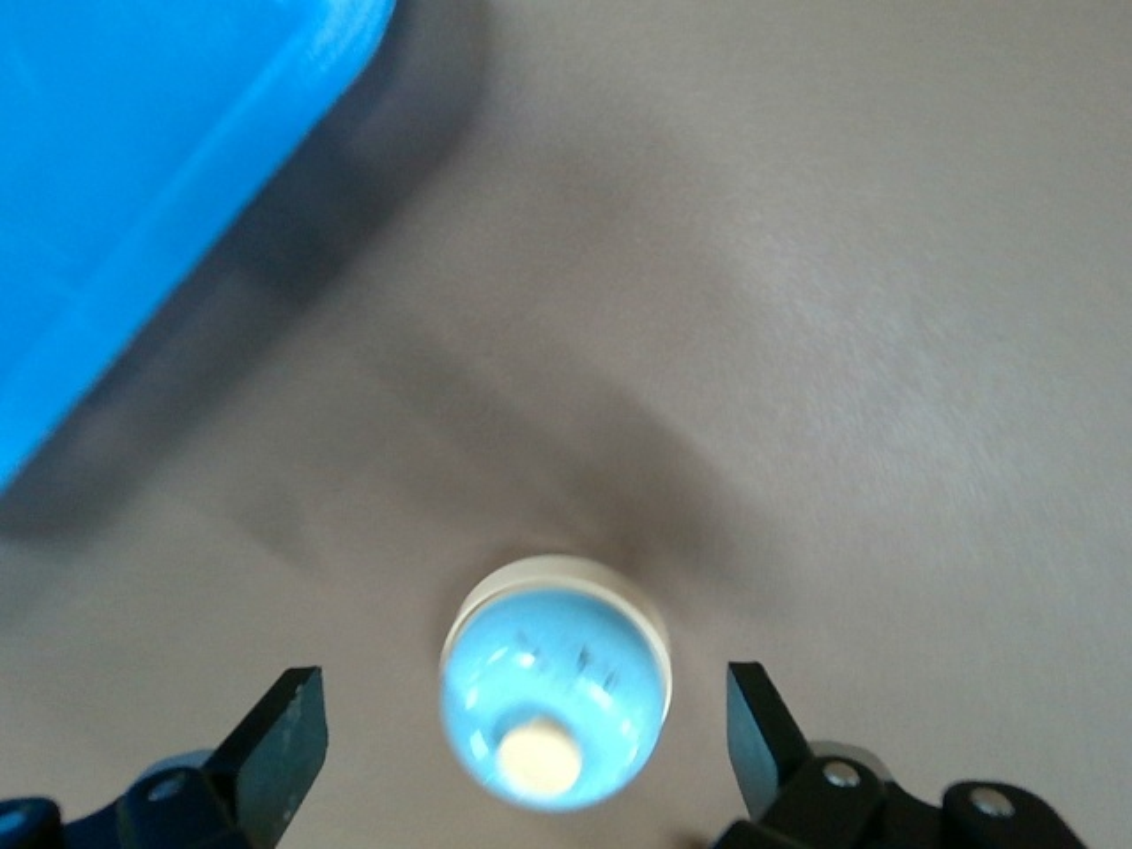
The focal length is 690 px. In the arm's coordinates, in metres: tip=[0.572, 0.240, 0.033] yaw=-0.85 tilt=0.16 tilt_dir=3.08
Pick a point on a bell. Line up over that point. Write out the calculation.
Bell: at (558, 701)
Spot straight below the gripper: (525, 676)
Offset right in the image: about 0.008 m
Offset up in the image: about -0.003 m
Image right, in the arm's axes = (cos(yaw), sin(yaw)) = (cos(-0.85), sin(-0.85)) = (0.660, -0.751)
Image up, in the arm's axes = (-sin(yaw), cos(yaw)) = (0.751, 0.660)
Move = offset right * image right + offset up * image up = 0.008 * (0.660, -0.751) + (-0.003) * (0.751, 0.660) = (0.003, -0.008) m
Target = tip + move = (0.572, 0.240) + (0.003, -0.008) = (0.575, 0.232) m
Length of the move = sqrt(0.003^2 + (-0.008)^2) = 0.009 m
Lined up to begin with (within 0.02 m)? 0.009 < 0.02, so yes
